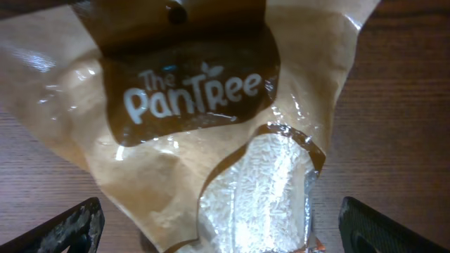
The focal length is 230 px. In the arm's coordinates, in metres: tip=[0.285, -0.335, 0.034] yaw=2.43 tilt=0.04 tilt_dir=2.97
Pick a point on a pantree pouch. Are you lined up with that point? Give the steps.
Pantree pouch: pixel (174, 92)
Where the gripper would land: (221, 192)
Gap right in the picture ≈ -0.018 m
Gap up in the picture ≈ 0.047 m
Picture right, in the arm's axes = (cos(yaw), sin(yaw)) = (cos(2.43), sin(2.43)) = (-0.757, 0.653)
Picture up, in the arm's axes = (-sin(yaw), cos(yaw)) = (-0.653, -0.757)
Move = gap right × picture right + gap up × picture up = -0.018 × (-0.757, 0.653) + 0.047 × (-0.653, -0.757) = (-0.017, -0.047) m
New position = tip + move = (0.285, -0.335) + (-0.017, -0.047) = (0.268, -0.382) m
Length of the move = √((-0.017)² + (-0.047)²) = 0.050 m
Lined up (within 0.02 m)? 0.050 ≥ 0.02, so no
